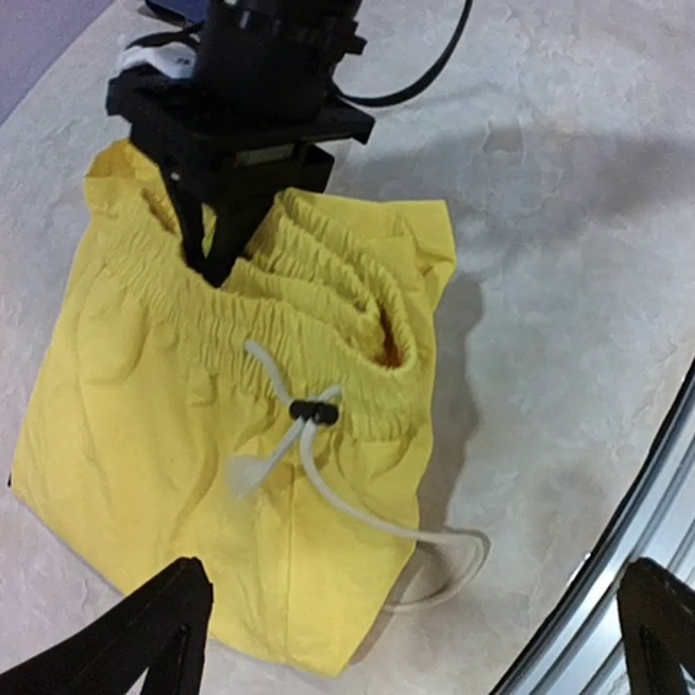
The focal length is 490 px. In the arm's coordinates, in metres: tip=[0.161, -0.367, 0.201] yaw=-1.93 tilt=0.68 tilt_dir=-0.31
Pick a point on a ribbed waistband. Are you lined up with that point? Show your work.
Ribbed waistband: at (317, 351)
Going straight down, the gripper lands at: (425, 510)
Error right in the picture: about -0.042 m
Error up in the picture: about 0.071 m
Picture right, in the arm's axes = (cos(yaw), sin(yaw)) = (cos(-1.93), sin(-1.93)) = (-0.352, -0.936)
Picture up, in the arm's axes = (-sin(yaw), cos(yaw)) = (0.936, -0.352)
Move = error right * picture right + error up * picture up = -0.042 * (-0.352, -0.936) + 0.071 * (0.936, -0.352) = (0.081, 0.014) m
New position = tip + move = (0.161, -0.367) + (0.081, 0.014) = (0.242, -0.353) m
Length of the move = sqrt(0.081^2 + 0.014^2) = 0.082 m
Lined up (within 0.02 m)? 0.082 >= 0.02, so no
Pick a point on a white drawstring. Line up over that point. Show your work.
White drawstring: at (249, 471)
Going straight down, the gripper lands at: (425, 510)
Error right in the picture: about -0.085 m
Error up in the picture: about 0.021 m
Picture right, in the arm's axes = (cos(yaw), sin(yaw)) = (cos(-1.93), sin(-1.93)) = (-0.352, -0.936)
Picture up, in the arm's axes = (-sin(yaw), cos(yaw)) = (0.936, -0.352)
Move = error right * picture right + error up * picture up = -0.085 * (-0.352, -0.936) + 0.021 * (0.936, -0.352) = (0.050, 0.072) m
New position = tip + move = (0.161, -0.367) + (0.050, 0.072) = (0.211, -0.295) m
Length of the move = sqrt(0.050^2 + 0.072^2) = 0.088 m
Lined up before moving (within 0.02 m)? 0.088 >= 0.02, so no
